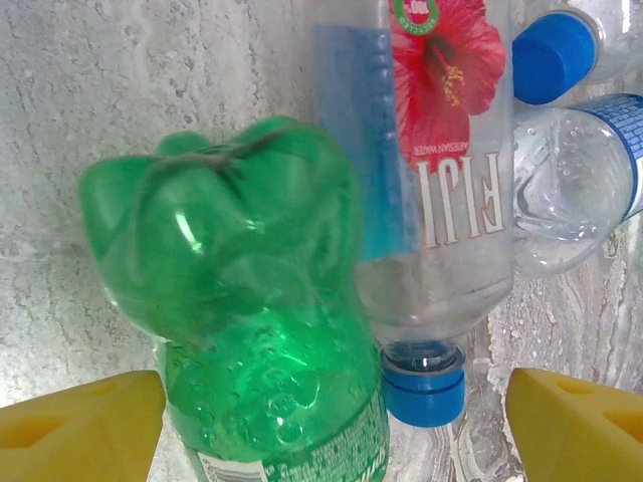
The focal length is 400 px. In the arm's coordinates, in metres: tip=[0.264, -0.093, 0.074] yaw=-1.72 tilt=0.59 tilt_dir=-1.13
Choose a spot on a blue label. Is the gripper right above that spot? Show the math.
Blue label: at (619, 110)
Going straight down, the gripper lands at: (331, 389)
Offset right in the picture ≈ 0.133 m
Offset up in the picture ≈ 0.077 m
Picture right, in the arm's axes = (cos(yaw), sin(yaw)) = (cos(-1.72), sin(-1.72)) = (-0.149, -0.989)
Picture up, in the arm's axes = (-sin(yaw), cos(yaw)) = (0.989, -0.149)
Move = offset right * picture right + offset up * picture up = 0.133 * (-0.149, -0.989) + 0.077 * (0.989, -0.149) = (0.056, -0.143) m
Goal = tip + move = (0.264, -0.093) + (0.056, -0.143) = (0.320, -0.236) m
Distance to move = sqrt(0.056^2 + (-0.143)^2) = 0.154 m
Lined up (within 0.02 m)? 0.154 >= 0.02, so no
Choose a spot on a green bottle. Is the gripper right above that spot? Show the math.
Green bottle: at (266, 376)
Going straight down, the gripper lands at: (331, 389)
Offset right in the picture ≈ -0.016 m
Offset up in the picture ≈ 0.007 m
Picture right, in the arm's axes = (cos(yaw), sin(yaw)) = (cos(-1.72), sin(-1.72)) = (-0.149, -0.989)
Picture up, in the arm's axes = (-sin(yaw), cos(yaw)) = (0.989, -0.149)
Move = offset right * picture right + offset up * picture up = -0.016 * (-0.149, -0.989) + 0.007 * (0.989, -0.149) = (0.009, 0.015) m
Goal = tip + move = (0.264, -0.093) + (0.009, 0.015) = (0.273, -0.078) m
Distance to move = sqrt(0.009^2 + 0.015^2) = 0.017 m
Lined up (within 0.02 m)? 0.017 < 0.02, so yes
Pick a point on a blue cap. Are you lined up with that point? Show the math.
Blue cap: at (555, 52)
Going straight down, the gripper lands at: (331, 389)
Offset right in the picture ≈ 0.108 m
Offset up in the picture ≈ 0.098 m
Picture right, in the arm's axes = (cos(yaw), sin(yaw)) = (cos(-1.72), sin(-1.72)) = (-0.149, -0.989)
Picture up, in the arm's axes = (-sin(yaw), cos(yaw)) = (0.989, -0.149)
Move = offset right * picture right + offset up * picture up = 0.108 * (-0.149, -0.989) + 0.098 * (0.989, -0.149) = (0.081, -0.121) m
Goal = tip + move = (0.264, -0.093) + (0.081, -0.121) = (0.345, -0.214) m
Distance to move = sqrt(0.081^2 + (-0.121)^2) = 0.146 m
Lined up (within 0.02 m)? 0.146 >= 0.02, so no
